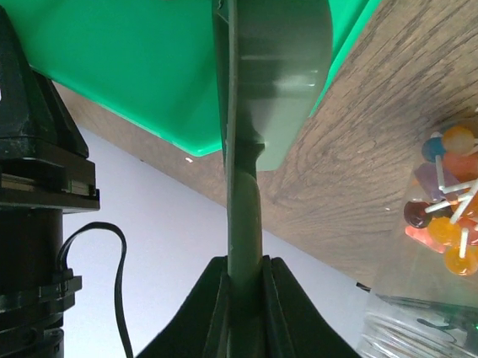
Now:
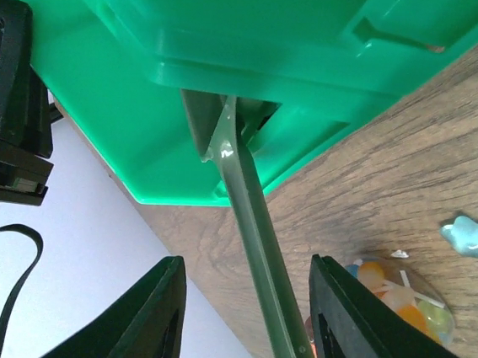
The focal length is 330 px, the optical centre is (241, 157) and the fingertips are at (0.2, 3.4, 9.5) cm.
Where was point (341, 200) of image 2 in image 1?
[403, 74]
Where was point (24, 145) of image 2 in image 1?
[61, 144]
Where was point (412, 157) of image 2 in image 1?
out of view
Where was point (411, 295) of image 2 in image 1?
out of view
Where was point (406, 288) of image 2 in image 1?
out of view
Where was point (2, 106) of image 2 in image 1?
[24, 103]
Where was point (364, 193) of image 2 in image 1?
[430, 53]
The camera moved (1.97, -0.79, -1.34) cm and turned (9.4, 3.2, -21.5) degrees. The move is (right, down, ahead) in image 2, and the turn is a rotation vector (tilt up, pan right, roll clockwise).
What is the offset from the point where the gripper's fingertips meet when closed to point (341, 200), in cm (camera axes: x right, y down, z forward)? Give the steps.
Same point in image 1: (403, 74)
Lens distortion: small
Without the rotation = (403, 74) rotated by (-9.4, -3.2, 21.5) degrees = (388, 189)
Disparity in x = 388 − 341 = 47 px
Pixels from centre = 388 − 241 = 147 px
Depth = (focal length × move right − pixels from centre × move ahead) / disparity = (330 × 1.97 − 147 × (-1.34)) / 47 = (650.1 − (-196.98)) / 47 = 847.08 / 47 = 18.0 cm
Right of the camera = (x − centre x) × depth / focal length = (341 − 241) × 18.0 / 330 = 5.5 cm
Down from the camera = (y − centre y) × depth / focal length = (200 − 157) × 18.0 / 330 = 2.3 cm
From the fingertips = (right, down, depth) − fingertips = (5.5, 2.3, 18.0) − (0.2, 3.4, 9.5) = (5.3, -1.1, 8.5) cm
Is that point where the fingertips would close? no
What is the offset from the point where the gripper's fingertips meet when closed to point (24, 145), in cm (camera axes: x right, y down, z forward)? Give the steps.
Same point in image 1: (61, 144)
Lens distortion: small
Without the rotation = (61, 144) rotated by (-9.4, -3.2, 21.5) degrees = (46, 127)
Disparity in x = 46 − 24 = 22 px
Pixels from centre = 46 − 241 = -195 px
Depth = (focal length × move right − pixels from centre × move ahead) / disparity = (330 × 1.97 − (-195) × (-1.34)) / 22 = (650.1 − 261.3) / 22 = 388.8 / 22 = 17.7 cm
Right of the camera ≈ -11.8 cm
Down from the camera ≈ -0.7 cm
From the fingertips = (right, down, depth) − fingertips = (-11.8, -0.7, 17.7) − (0.2, 3.4, 9.5) = (-12.0, -4.1, 8.2) cm
Is that point where the fingertips would close? no
